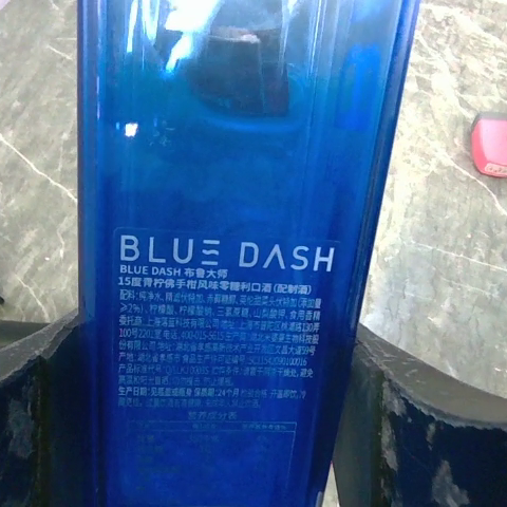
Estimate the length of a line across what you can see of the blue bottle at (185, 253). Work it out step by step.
True size ≈ 6.3 cm
Endpoints: (80, 253), (370, 253)
Size in pixels = 370 − 80 = 290 px
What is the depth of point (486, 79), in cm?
41.9
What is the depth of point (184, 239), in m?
0.096
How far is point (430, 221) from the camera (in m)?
0.353
